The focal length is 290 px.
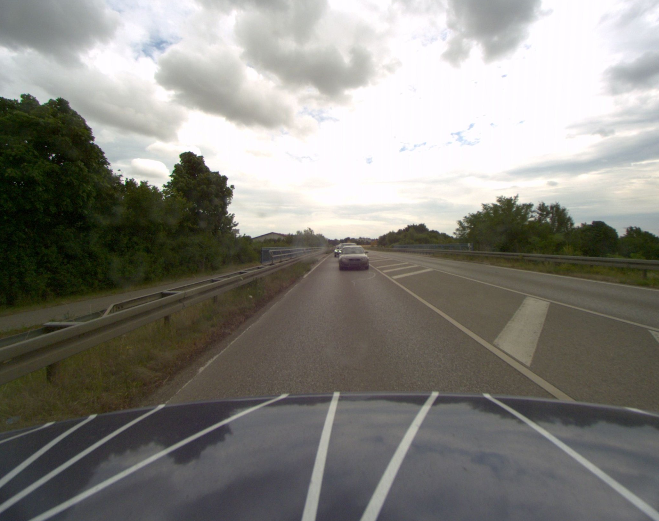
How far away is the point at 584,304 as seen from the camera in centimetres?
702

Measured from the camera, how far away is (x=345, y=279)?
1362cm

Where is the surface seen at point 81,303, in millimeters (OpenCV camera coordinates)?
(-8287, 1413, 10071)

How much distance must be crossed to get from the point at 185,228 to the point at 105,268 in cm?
536

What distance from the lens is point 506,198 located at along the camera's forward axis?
22.0 meters

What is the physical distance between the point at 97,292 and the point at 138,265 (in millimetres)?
1852

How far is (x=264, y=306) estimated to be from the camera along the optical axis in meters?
7.55

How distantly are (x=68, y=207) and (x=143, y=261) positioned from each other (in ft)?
10.9

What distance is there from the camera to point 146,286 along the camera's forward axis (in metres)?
13.0

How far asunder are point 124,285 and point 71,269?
1.81 m

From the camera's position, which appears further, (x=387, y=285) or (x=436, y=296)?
(x=387, y=285)

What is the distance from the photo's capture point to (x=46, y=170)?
9615 millimetres

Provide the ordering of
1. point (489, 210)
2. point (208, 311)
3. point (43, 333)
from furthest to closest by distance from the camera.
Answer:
point (489, 210), point (43, 333), point (208, 311)

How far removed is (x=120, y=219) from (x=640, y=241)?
9677cm

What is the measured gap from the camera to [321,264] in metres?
24.3

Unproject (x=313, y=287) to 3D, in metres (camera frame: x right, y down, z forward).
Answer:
(-0.60, 1.02, 11.21)

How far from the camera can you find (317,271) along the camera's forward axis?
18231 mm

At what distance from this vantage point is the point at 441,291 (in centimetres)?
957

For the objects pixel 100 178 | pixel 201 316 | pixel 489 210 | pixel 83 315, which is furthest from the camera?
pixel 489 210

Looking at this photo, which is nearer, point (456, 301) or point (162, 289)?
point (456, 301)

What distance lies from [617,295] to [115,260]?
17630mm

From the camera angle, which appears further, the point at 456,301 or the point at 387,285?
the point at 387,285

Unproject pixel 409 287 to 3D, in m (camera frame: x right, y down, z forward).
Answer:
(2.91, 0.97, 10.58)
